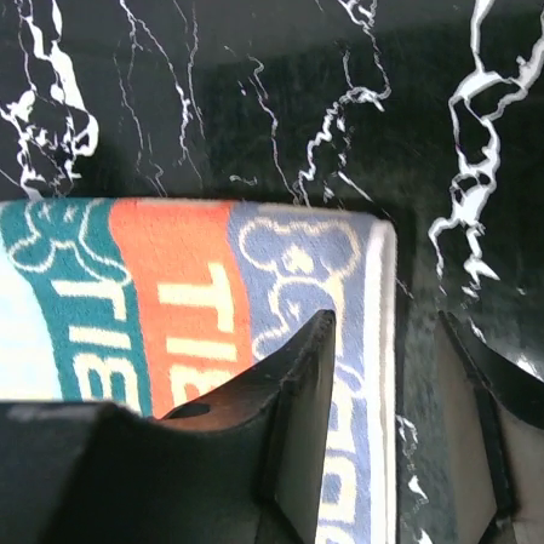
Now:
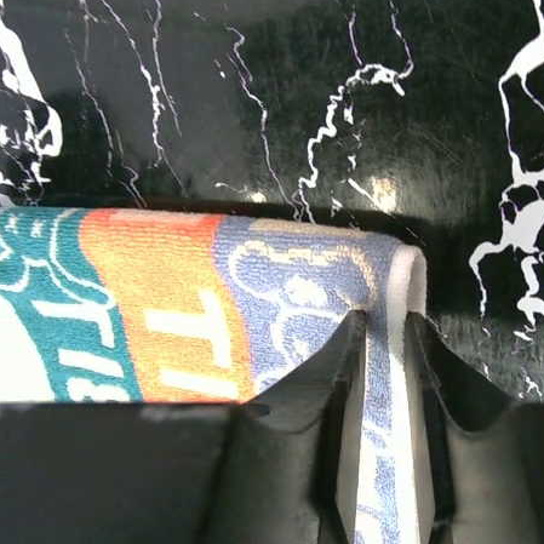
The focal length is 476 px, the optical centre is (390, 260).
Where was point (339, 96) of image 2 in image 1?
[334, 110]
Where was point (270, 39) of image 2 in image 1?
[284, 68]
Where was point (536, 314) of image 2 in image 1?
[479, 275]
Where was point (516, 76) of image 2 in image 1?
[462, 98]
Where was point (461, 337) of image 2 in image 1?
[422, 295]
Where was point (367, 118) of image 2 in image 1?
[355, 126]
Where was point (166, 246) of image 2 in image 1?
[187, 225]
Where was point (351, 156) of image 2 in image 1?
[342, 155]
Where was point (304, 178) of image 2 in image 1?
[303, 172]
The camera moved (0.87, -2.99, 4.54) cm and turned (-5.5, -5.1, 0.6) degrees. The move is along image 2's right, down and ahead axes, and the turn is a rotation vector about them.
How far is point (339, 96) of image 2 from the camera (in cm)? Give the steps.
Same point in image 1: (334, 110)
Lens distortion: small
Without the rotation = (334, 110) rotated by (5.5, 5.1, -0.6) degrees = (374, 60)
Shift in y = 60 - 96 = -36 px
Pixels from centre = 60 - 260 = -200 px
Depth = (focal length * move down - pixels from centre * move ahead) / shift = (476 * (-2.99) - (-200) * 4.54) / (-36) = (-1423.24 - (-908)) / (-36) = -515.24 / (-36) = 14.3 cm
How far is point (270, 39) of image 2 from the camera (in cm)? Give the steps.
Same point in image 1: (284, 68)
Lens distortion: small
Without the rotation = (284, 68) rotated by (5.5, 5.1, -0.6) degrees = (322, 17)
Shift in x = 322 - 270 = 52 px
Pixels from centre = 322 - 390 = -68 px
Depth = (focal length * move right - pixels from centre * move ahead) / shift = (476 * 0.87 - (-68) * 4.54) / 52 = (414.12 - (-308.72)) / 52 = 722.84 / 52 = 13.9 cm
